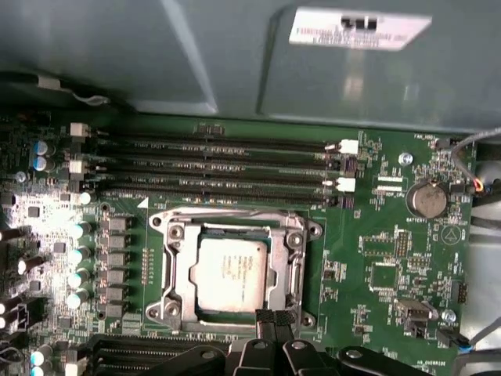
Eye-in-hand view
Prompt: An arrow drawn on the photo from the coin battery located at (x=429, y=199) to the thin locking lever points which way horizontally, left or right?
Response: left

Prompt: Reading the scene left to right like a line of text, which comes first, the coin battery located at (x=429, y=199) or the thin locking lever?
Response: the thin locking lever

